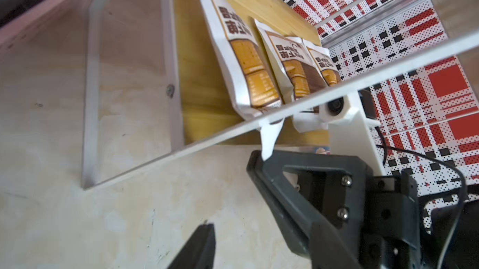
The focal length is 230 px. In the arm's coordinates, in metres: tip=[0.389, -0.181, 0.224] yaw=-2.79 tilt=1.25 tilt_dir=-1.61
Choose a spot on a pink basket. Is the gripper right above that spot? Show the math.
Pink basket: at (8, 34)
Where the gripper would land: (83, 258)
Error right in the picture ≈ -0.114 m
Error up in the picture ≈ 0.111 m
Picture right, in the arm's axes = (cos(yaw), sin(yaw)) = (cos(-2.79), sin(-2.79)) = (-0.939, -0.344)
Picture up, in the arm's axes = (-sin(yaw), cos(yaw)) = (0.344, -0.939)
Move = error right × picture right + error up × picture up = -0.114 × (-0.939, -0.344) + 0.111 × (0.344, -0.939) = (0.145, -0.065) m
Target = tip + move = (0.389, -0.181) + (0.145, -0.065) = (0.534, -0.246) m
Distance to move = √(0.145² + (-0.065)²) = 0.159 m
Lined up (within 0.02 m)? 0.159 ≥ 0.02, so no
